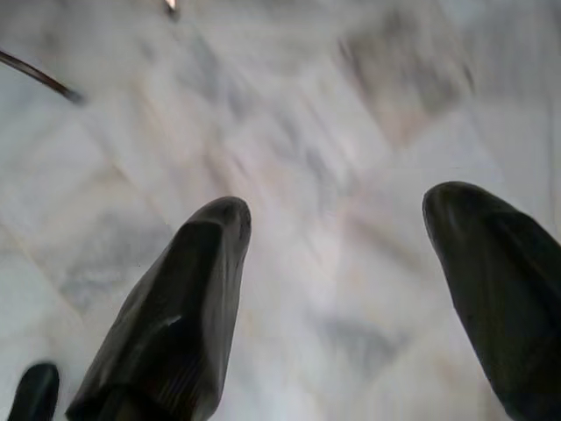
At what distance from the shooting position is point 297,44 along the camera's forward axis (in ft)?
2.89

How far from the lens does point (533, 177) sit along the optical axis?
83.3 centimetres

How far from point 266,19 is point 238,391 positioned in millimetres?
862

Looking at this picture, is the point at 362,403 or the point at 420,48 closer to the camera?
the point at 362,403

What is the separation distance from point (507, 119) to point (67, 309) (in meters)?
1.07

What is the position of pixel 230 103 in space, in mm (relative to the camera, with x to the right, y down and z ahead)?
(-125, -250, 830)

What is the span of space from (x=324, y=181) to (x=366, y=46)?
38.8 cm

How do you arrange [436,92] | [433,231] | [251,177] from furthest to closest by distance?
[436,92] > [251,177] > [433,231]

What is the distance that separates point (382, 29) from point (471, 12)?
0.26m

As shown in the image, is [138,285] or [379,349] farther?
[379,349]

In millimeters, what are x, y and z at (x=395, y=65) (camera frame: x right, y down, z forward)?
(284, -363, 884)

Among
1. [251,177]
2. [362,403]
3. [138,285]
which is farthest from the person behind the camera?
[251,177]

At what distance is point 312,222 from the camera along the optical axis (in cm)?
75.2

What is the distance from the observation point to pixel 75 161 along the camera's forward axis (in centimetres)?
80.4

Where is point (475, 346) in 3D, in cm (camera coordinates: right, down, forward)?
(4.2, 3.0, 7.7)

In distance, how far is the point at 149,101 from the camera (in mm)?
832

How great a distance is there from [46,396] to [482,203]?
784 millimetres

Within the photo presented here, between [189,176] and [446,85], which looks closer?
[189,176]

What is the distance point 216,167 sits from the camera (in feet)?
2.56

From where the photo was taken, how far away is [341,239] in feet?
2.46

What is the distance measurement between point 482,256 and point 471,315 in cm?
1.5

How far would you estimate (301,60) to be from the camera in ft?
2.85

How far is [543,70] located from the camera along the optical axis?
91.0 cm
